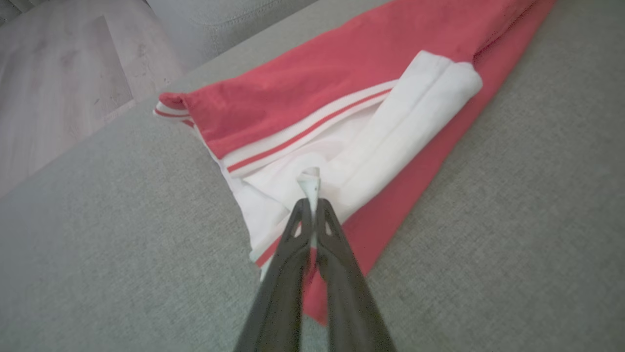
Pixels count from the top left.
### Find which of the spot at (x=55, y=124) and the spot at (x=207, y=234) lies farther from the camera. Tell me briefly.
the spot at (x=55, y=124)

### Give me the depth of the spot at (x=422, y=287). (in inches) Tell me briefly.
Maybe 4.5 inches.

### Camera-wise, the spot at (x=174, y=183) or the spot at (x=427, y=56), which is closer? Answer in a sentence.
I'd say the spot at (x=427, y=56).

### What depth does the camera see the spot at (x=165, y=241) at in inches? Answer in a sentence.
That's 5.9 inches.

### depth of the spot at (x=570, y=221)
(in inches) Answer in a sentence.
I'd say 4.5 inches.

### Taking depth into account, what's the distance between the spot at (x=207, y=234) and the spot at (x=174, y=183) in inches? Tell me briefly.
Roughly 2.2 inches.

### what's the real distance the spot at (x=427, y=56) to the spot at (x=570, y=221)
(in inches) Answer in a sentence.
It's about 4.6 inches.

